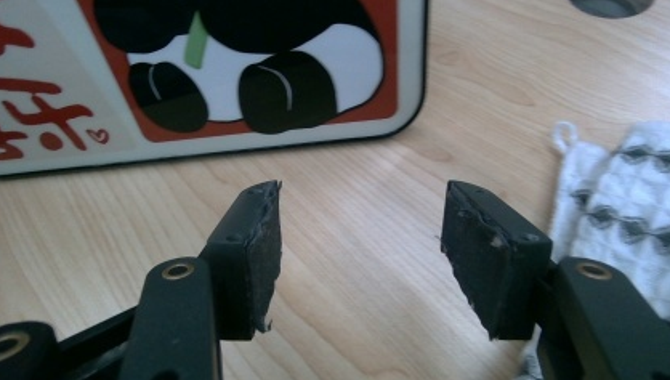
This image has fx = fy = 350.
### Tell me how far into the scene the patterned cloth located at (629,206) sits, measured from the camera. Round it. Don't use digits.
five inches

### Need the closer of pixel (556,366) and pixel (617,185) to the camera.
pixel (556,366)

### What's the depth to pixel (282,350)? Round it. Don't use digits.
six inches

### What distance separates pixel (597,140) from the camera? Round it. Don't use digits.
seven inches

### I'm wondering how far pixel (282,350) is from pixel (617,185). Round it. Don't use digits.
six inches

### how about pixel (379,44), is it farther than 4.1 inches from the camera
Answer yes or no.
yes

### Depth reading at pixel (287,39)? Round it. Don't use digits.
six inches

